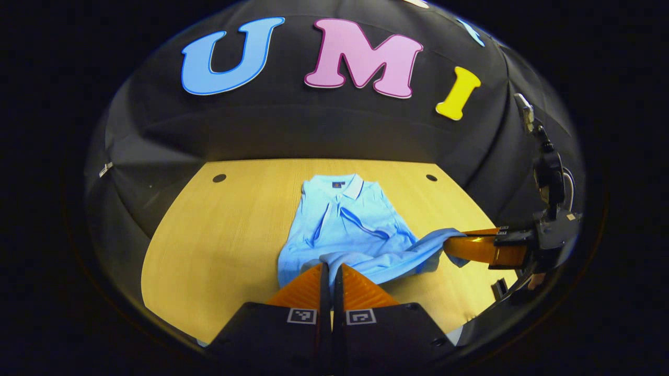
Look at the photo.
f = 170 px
Prompt: Pixel (x=424, y=197) vs pixel (x=217, y=286), which is nearer the lens?
Response: pixel (x=217, y=286)

Prompt: Pixel (x=223, y=293) vs pixel (x=289, y=138), which is nearer the lens?
Response: pixel (x=223, y=293)

Prompt: Pixel (x=299, y=118) vs pixel (x=298, y=257), which is nearer the lens?
Response: pixel (x=298, y=257)

Prompt: Range to pixel (x=258, y=86)? In centimeters, please.
Response: 35.2

Prompt: So how far is pixel (x=424, y=197) from pixel (x=258, y=86)? In centimeters, please.
Response: 64.8

